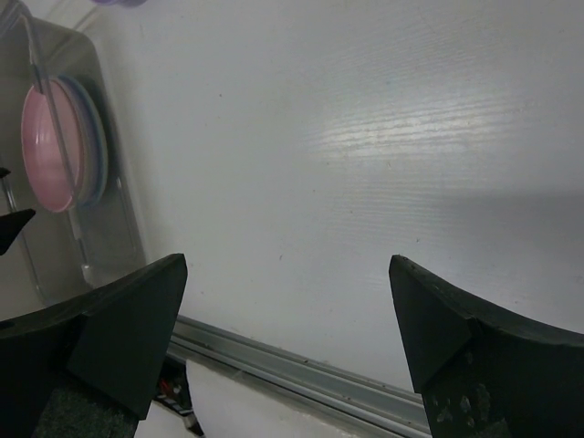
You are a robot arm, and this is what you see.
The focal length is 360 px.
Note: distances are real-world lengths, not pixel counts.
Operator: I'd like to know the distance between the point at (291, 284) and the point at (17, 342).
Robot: 30.6 cm
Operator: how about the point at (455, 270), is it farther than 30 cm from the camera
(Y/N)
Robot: N
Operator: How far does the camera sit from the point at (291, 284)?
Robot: 36.2 cm
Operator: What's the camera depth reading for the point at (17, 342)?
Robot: 6.2 cm
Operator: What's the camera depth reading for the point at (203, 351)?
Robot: 51.0 cm
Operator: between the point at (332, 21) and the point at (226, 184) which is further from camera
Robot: the point at (226, 184)
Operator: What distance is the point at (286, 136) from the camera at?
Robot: 32.5 cm
